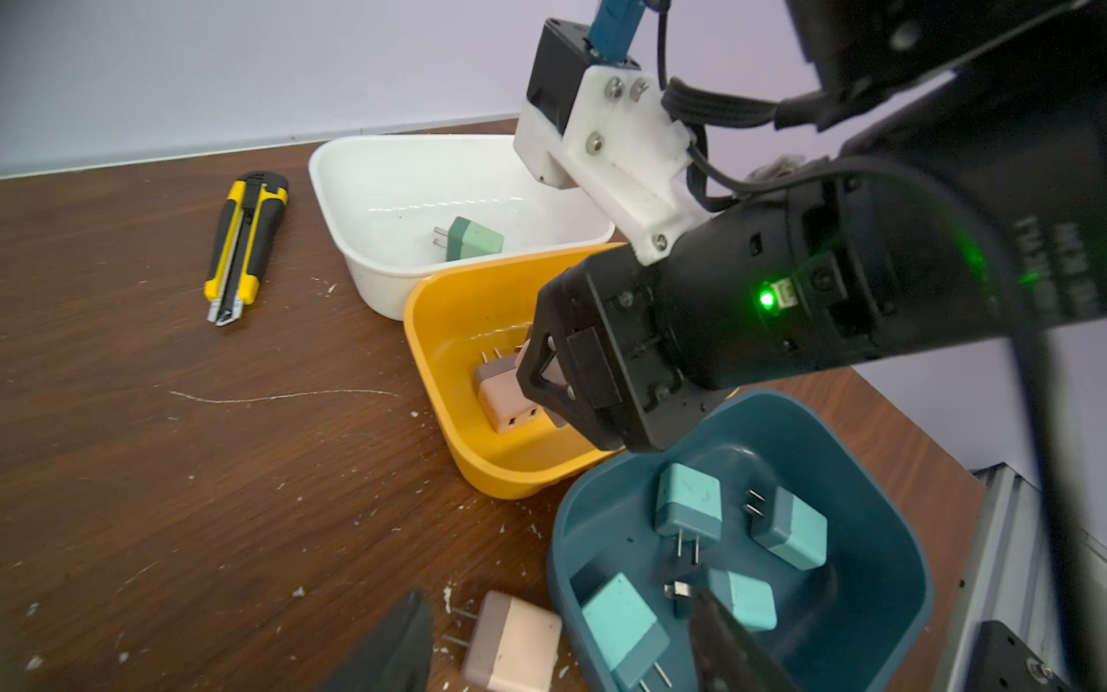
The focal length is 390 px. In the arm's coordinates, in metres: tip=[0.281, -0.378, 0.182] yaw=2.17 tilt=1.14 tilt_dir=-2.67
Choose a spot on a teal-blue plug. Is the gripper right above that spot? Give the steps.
Teal-blue plug: at (689, 496)
Where the gripper would land: (482, 649)
Gap right in the image ≈ 0.135 m
Gap up in the image ≈ 0.087 m
Image right, in the arm's axes = (cos(yaw), sin(yaw)) = (cos(2.17), sin(2.17)) = (-0.564, 0.826)
Image up, in the arm's axes = (-sin(yaw), cos(yaw)) = (-0.826, -0.564)
Move = gap right × image right + gap up × image up = 0.135 × (-0.564, 0.826) + 0.087 × (-0.826, -0.564) = (-0.148, 0.062) m
New position = tip + move = (0.281, -0.378) + (-0.148, 0.062) = (0.133, -0.316) m
Length of the move = √((-0.148)² + 0.062²) = 0.160 m
Lined up (within 0.02 m)? 0.160 ≥ 0.02, so no
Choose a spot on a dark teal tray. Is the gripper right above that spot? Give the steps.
Dark teal tray: at (855, 609)
Where the gripper would land: (482, 649)
Gap right in the image ≈ 0.254 m
Gap up in the image ≈ 0.025 m
Image right, in the arm's axes = (cos(yaw), sin(yaw)) = (cos(2.17), sin(2.17)) = (-0.564, 0.826)
Image up, in the arm's axes = (-sin(yaw), cos(yaw)) = (-0.826, -0.564)
Move = gap right × image right + gap up × image up = 0.254 × (-0.564, 0.826) + 0.025 × (-0.826, -0.564) = (-0.164, 0.196) m
New position = tip + move = (0.281, -0.378) + (-0.164, 0.196) = (0.117, -0.182) m
Length of the move = √((-0.164)² + 0.196²) = 0.256 m
Lined up (within 0.02 m)? 0.256 ≥ 0.02, so no
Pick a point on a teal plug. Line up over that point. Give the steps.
Teal plug: at (786, 527)
Where the gripper would land: (482, 649)
Gap right in the image ≈ 0.210 m
Gap up in the image ≈ 0.071 m
Image right, in the arm's axes = (cos(yaw), sin(yaw)) = (cos(2.17), sin(2.17)) = (-0.564, 0.826)
Image up, in the arm's axes = (-sin(yaw), cos(yaw)) = (-0.826, -0.564)
Move = gap right × image right + gap up × image up = 0.210 × (-0.564, 0.826) + 0.071 × (-0.826, -0.564) = (-0.177, 0.133) m
New position = tip + move = (0.281, -0.378) + (-0.177, 0.133) = (0.104, -0.245) m
Length of the move = √((-0.177)² + 0.133²) = 0.221 m
Lined up already (within 0.02 m)? 0.221 ≥ 0.02, so no
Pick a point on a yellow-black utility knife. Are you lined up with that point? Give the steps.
Yellow-black utility knife: at (255, 203)
Where the gripper would land: (482, 649)
Gap right in the image ≈ -0.226 m
Gap up in the image ≈ 0.295 m
Image right, in the arm's axes = (cos(yaw), sin(yaw)) = (cos(2.17), sin(2.17)) = (-0.564, 0.826)
Image up, in the arm's axes = (-sin(yaw), cos(yaw)) = (-0.826, -0.564)
Move = gap right × image right + gap up × image up = -0.226 × (-0.564, 0.826) + 0.295 × (-0.826, -0.564) = (-0.116, -0.353) m
New position = tip + move = (0.281, -0.378) + (-0.116, -0.353) = (0.165, -0.731) m
Length of the move = √((-0.116)² + (-0.353)²) = 0.372 m
Lined up (within 0.02 m)? 0.372 ≥ 0.02, so no
